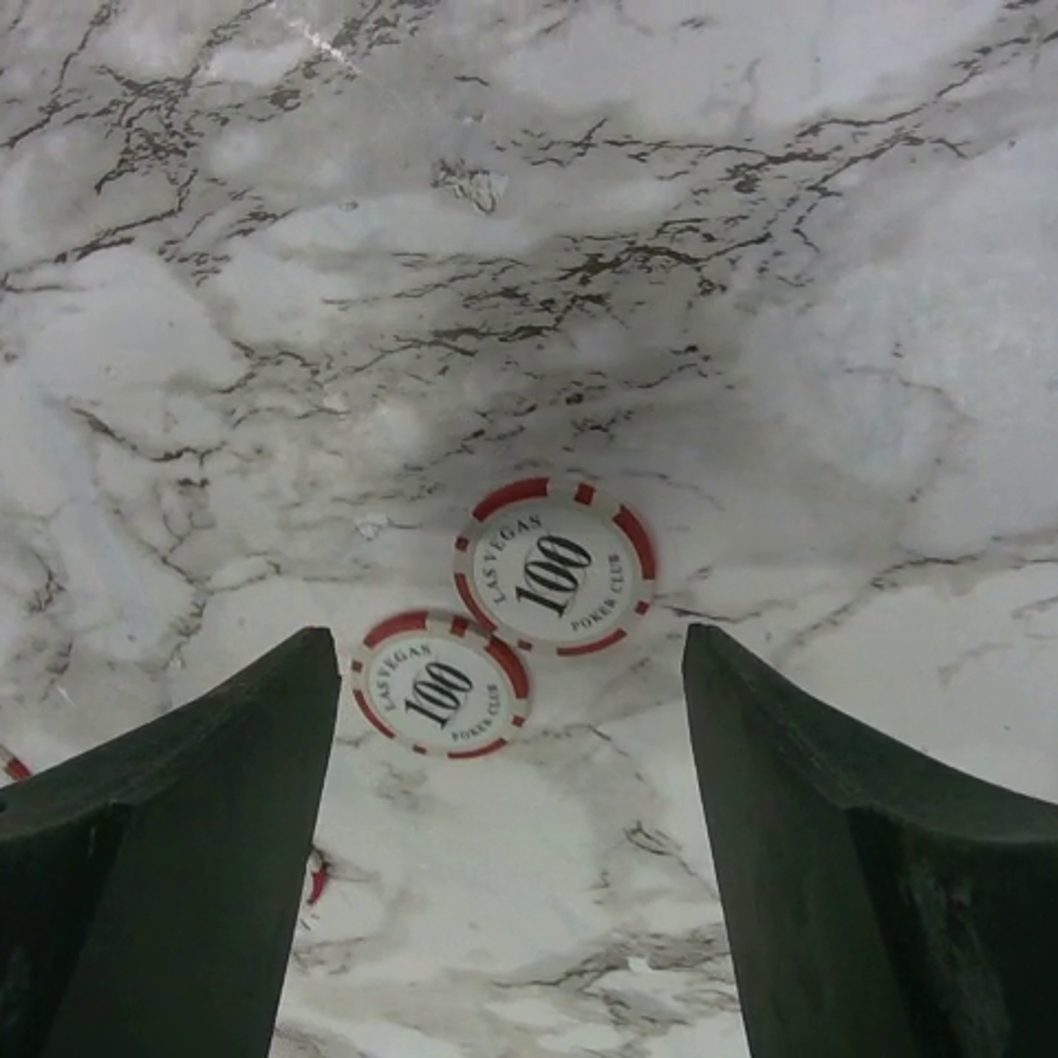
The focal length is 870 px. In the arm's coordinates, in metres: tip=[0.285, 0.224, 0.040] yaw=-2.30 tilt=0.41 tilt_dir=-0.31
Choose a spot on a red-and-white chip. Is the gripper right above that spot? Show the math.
Red-and-white chip: at (556, 560)
Spot straight below the gripper: (539, 565)
Gap right in the image ~ 0.004 m
Gap up in the image ~ 0.001 m
Image right, in the arm's axes = (cos(yaw), sin(yaw)) = (cos(-2.30), sin(-2.30)) = (-0.666, -0.746)
Image up, in the arm's axes = (-sin(yaw), cos(yaw)) = (0.746, -0.666)
Move = gap right * image right + gap up * image up = 0.004 * (-0.666, -0.746) + 0.001 * (0.746, -0.666) = (-0.002, -0.004) m
Target = tip + move = (0.285, 0.224) + (-0.002, -0.004) = (0.283, 0.220) m
Length of the move = sqrt((-0.002)**2 + (-0.004)**2) = 0.004 m
Lined up (within 0.02 m)? 0.004 < 0.02, so yes
